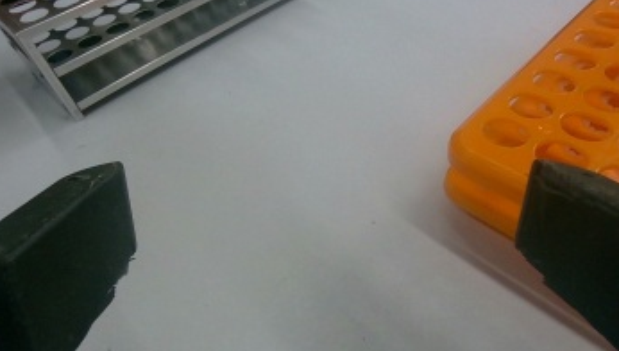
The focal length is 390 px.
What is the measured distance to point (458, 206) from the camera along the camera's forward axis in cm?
18.2

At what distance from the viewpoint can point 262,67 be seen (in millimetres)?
310

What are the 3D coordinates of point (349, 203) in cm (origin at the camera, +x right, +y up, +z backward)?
(2.2, -1.5, -21.0)

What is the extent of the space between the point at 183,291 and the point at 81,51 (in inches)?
7.89

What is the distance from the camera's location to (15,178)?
0.836 ft

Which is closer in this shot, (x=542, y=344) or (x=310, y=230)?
(x=542, y=344)

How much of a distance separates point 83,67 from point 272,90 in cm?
14.2

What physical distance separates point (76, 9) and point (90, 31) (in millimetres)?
36

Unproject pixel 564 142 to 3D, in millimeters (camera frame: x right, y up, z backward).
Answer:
(102, 13, -158)

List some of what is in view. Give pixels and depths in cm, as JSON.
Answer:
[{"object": "orange rack", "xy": [598, 97], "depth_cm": 17.5}]

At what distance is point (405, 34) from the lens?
12.57 inches

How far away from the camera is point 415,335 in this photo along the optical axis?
0.526ft

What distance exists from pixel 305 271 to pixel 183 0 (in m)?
0.247

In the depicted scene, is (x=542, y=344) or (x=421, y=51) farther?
(x=421, y=51)

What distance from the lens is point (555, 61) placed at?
193 mm

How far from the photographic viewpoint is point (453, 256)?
18.3 cm

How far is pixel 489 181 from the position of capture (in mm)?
156

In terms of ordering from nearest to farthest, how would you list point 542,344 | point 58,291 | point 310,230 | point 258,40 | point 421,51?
point 58,291, point 542,344, point 310,230, point 421,51, point 258,40
